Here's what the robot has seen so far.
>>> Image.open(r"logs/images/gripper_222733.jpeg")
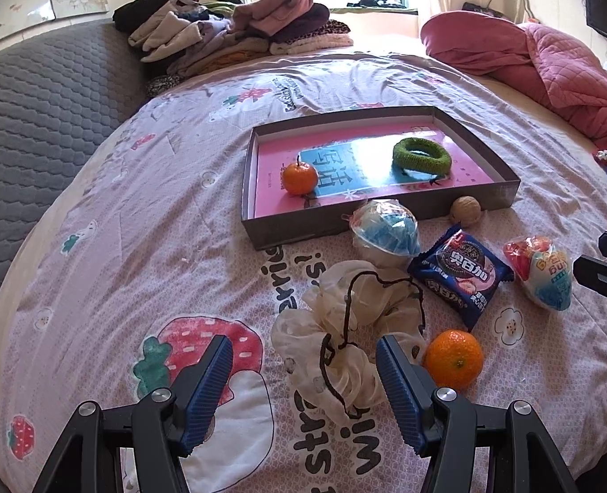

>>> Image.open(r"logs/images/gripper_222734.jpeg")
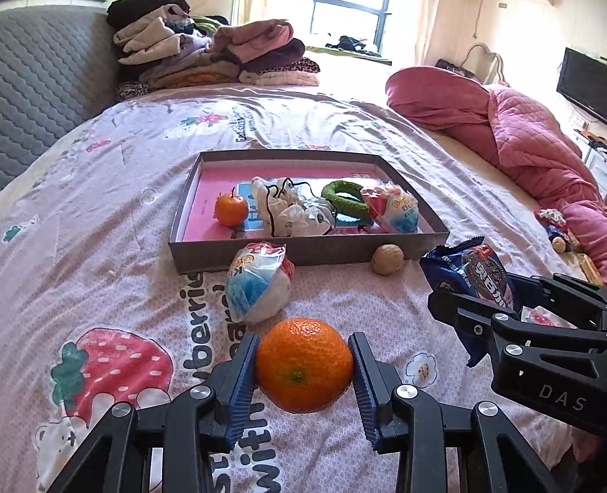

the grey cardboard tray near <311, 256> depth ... 0.263 m
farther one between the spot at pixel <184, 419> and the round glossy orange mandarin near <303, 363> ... the round glossy orange mandarin near <303, 363>
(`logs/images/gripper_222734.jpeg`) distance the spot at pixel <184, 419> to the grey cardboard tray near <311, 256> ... 0.212 m
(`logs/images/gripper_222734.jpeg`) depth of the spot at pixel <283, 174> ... 0.410 m
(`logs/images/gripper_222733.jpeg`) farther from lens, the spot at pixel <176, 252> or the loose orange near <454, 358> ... the spot at pixel <176, 252>
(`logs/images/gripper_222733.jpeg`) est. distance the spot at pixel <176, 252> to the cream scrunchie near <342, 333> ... 0.210 m
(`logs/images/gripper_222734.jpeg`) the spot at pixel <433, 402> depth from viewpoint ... 0.066 m
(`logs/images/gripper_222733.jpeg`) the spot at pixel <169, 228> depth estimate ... 0.296 m
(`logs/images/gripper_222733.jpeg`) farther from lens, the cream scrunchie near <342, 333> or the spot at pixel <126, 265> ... the spot at pixel <126, 265>
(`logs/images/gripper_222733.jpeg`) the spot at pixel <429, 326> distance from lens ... 0.175 m
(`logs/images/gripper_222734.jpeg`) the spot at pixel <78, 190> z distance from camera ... 0.331 m
